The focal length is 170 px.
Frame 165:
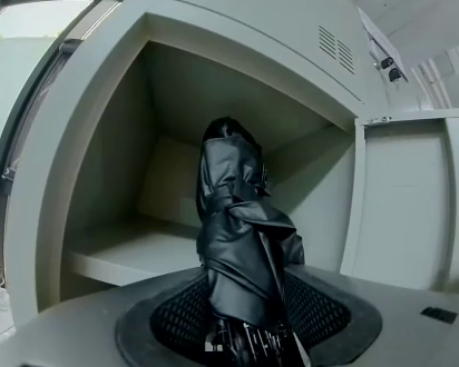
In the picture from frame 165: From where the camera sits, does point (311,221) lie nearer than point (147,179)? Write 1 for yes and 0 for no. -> 1
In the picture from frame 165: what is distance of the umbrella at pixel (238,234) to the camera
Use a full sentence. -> The camera's distance to the umbrella at pixel (238,234) comes out to 9.0 centimetres.
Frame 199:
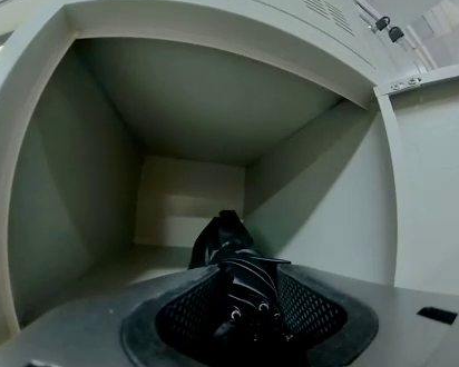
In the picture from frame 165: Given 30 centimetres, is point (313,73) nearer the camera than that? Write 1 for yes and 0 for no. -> 1
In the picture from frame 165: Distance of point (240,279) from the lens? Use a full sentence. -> Point (240,279) sits 8.1 centimetres from the camera.
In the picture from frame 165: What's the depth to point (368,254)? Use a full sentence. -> In camera coordinates, point (368,254) has a depth of 12.7 centimetres.
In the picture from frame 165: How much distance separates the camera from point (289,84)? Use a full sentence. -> Point (289,84) sits 15.1 centimetres from the camera.
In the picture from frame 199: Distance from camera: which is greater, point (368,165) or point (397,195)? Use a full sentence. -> Between point (368,165) and point (397,195), the object deeper in the scene is point (368,165).
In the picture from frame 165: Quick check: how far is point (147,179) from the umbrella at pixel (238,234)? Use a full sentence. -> The segment joining point (147,179) and the umbrella at pixel (238,234) has a length of 44.1 centimetres.
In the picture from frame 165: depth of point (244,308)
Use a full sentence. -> The z-distance from the camera to point (244,308) is 7.7 centimetres.
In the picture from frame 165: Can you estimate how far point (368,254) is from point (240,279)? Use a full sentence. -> The distance from point (240,279) to point (368,254) is 14.3 centimetres.
